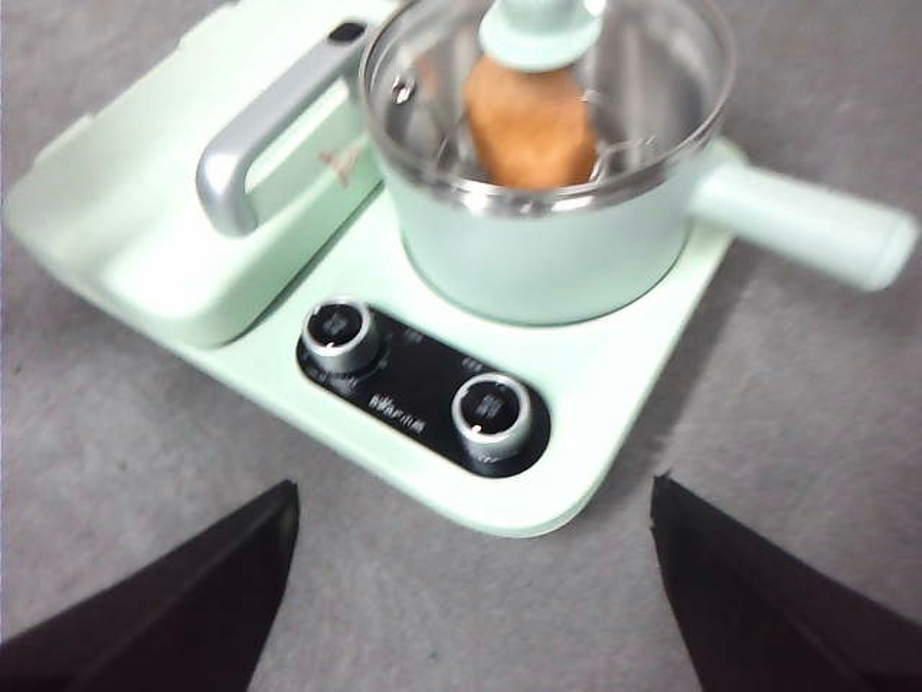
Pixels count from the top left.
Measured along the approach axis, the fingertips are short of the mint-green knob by 180 millimetres.
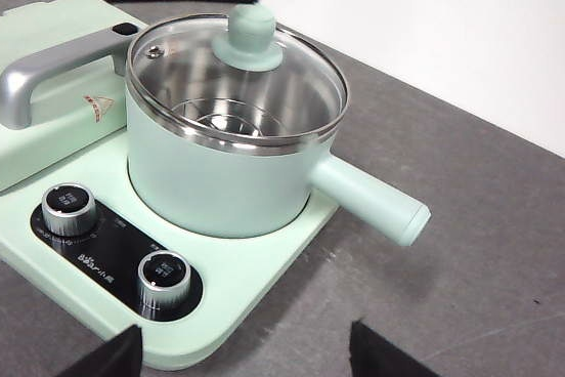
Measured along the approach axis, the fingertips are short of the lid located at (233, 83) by 228 millimetres.
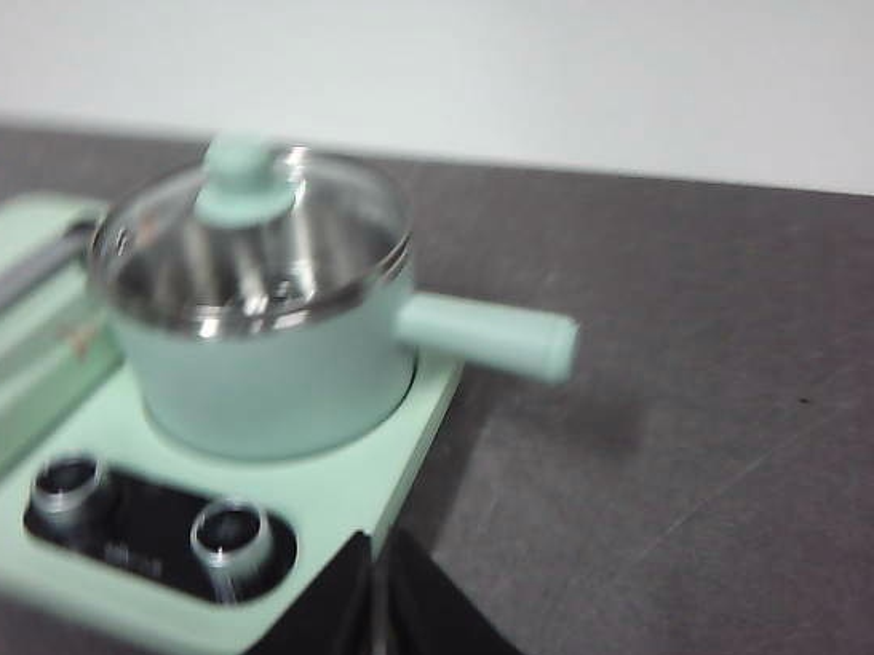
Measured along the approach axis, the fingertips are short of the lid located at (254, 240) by 237 millimetres.
